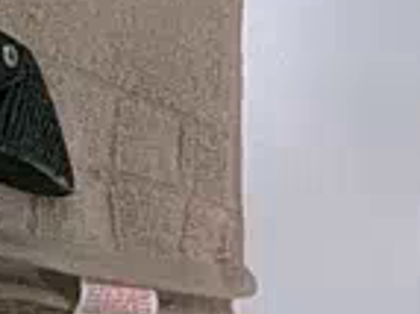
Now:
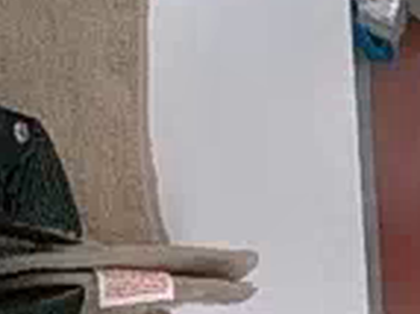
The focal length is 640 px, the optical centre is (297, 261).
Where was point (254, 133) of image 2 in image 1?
out of view
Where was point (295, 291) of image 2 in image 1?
out of view
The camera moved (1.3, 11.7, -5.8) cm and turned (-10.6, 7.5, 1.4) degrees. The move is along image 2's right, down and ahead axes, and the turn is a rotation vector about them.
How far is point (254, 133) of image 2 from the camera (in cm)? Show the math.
Match in image 1: out of view, so can't triangulate
Estimated depth ≈ 38.4 cm
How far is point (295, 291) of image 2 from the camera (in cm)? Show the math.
Match in image 1: out of view, so can't triangulate
Estimated depth ≈ 40.6 cm
